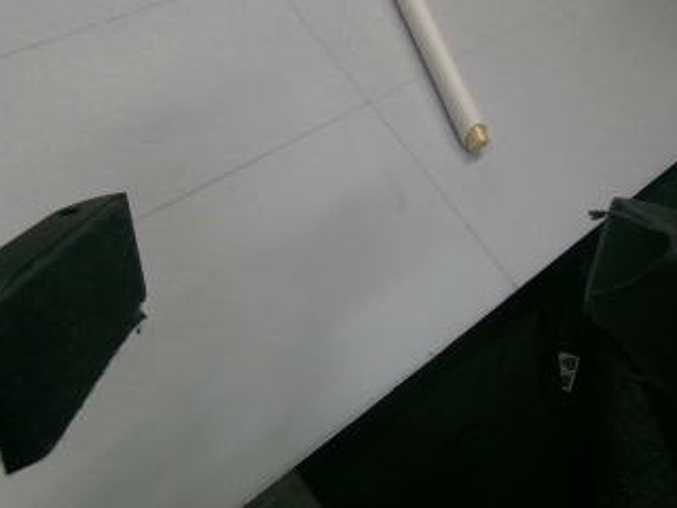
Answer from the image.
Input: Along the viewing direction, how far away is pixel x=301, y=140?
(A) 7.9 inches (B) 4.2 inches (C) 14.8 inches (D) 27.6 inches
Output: A
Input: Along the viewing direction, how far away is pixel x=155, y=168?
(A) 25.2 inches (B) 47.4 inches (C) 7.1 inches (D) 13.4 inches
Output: C
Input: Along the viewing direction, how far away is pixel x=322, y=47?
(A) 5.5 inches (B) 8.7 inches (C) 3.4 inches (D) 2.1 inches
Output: B
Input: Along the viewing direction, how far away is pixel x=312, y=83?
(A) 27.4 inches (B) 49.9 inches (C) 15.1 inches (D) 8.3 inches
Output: D
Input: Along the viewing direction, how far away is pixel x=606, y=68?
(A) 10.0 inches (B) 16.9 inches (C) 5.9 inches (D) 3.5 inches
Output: A
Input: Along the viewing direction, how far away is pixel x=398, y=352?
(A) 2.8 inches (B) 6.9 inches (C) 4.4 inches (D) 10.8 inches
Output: B
